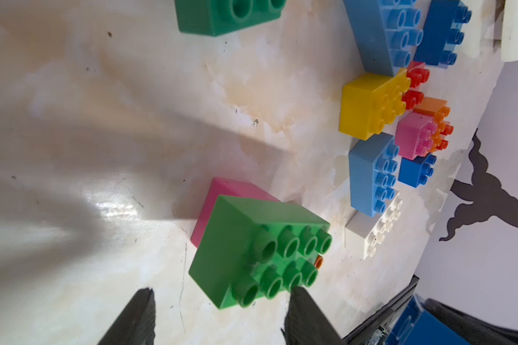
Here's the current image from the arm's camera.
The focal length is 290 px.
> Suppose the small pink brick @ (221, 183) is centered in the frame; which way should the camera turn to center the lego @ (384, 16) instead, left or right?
right
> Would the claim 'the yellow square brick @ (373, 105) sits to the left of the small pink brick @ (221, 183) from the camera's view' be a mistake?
yes
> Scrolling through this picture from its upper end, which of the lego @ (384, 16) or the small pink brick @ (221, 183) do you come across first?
the lego
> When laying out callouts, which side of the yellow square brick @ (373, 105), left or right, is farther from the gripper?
right
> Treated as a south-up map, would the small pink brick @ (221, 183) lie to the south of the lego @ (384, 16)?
no
